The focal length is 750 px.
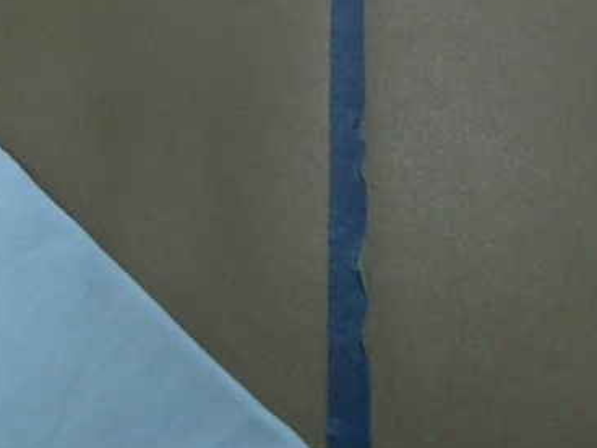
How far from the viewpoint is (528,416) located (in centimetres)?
17.9

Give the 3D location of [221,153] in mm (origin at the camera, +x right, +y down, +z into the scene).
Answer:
(-22, -20, 209)

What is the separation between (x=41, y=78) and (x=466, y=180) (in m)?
0.129

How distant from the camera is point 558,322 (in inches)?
7.33

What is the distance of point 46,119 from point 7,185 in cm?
2.3

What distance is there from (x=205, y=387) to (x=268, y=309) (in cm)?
2.4

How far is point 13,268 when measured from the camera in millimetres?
200

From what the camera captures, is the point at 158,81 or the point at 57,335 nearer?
the point at 57,335

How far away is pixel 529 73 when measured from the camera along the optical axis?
0.213 m

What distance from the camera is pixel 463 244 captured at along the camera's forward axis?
0.640 feet

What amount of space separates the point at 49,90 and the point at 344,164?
9.2 cm

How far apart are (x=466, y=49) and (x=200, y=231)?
0.093 meters

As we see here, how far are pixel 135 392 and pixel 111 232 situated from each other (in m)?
0.043

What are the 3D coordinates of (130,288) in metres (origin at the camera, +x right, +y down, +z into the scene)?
(-0.044, 0.017, 0.195)

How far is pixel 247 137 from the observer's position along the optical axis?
21.1 cm

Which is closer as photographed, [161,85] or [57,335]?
[57,335]

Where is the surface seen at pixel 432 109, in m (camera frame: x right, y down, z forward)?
(0.038, -0.032, 0.210)

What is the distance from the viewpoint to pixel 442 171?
0.203 m

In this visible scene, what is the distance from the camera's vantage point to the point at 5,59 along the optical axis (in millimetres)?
227

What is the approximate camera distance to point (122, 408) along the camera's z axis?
185mm
